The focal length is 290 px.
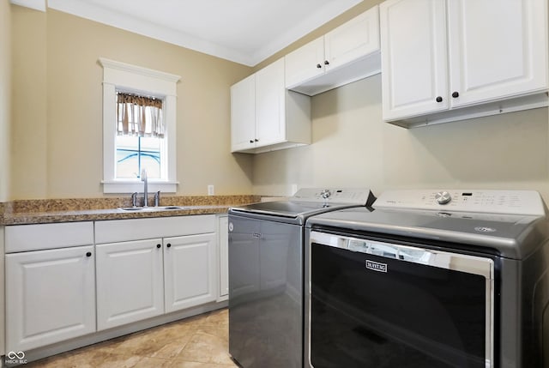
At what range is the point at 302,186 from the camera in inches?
106

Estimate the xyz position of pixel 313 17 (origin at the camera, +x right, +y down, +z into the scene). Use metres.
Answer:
(0.34, -1.44, 2.52)

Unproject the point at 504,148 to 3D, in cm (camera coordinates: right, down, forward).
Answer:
(118, -18, 150)

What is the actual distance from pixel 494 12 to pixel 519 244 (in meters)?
1.07

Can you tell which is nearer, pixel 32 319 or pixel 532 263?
pixel 532 263

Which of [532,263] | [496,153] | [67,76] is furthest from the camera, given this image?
[67,76]

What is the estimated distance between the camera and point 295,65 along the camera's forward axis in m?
2.34

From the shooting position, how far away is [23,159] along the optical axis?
82.5 inches

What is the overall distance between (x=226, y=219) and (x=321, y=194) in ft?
2.89

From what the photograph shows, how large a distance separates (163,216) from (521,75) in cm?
222

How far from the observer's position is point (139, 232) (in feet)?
6.93

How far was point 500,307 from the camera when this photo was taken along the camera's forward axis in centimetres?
81

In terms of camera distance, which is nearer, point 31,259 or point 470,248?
point 470,248

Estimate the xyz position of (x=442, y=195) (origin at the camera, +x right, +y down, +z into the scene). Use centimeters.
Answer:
(87, 6, 152)

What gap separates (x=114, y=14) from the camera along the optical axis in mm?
2492

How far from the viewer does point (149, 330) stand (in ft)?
7.15

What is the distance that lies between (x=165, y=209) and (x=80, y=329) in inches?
37.0

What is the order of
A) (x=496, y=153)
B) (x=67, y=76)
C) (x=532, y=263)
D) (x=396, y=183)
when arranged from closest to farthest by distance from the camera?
(x=532, y=263), (x=496, y=153), (x=396, y=183), (x=67, y=76)

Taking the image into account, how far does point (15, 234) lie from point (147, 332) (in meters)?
1.09

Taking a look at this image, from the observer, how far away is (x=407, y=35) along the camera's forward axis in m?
1.59

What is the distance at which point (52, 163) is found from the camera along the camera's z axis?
2.25m

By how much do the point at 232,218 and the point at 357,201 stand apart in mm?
818

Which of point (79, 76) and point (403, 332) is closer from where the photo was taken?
point (403, 332)
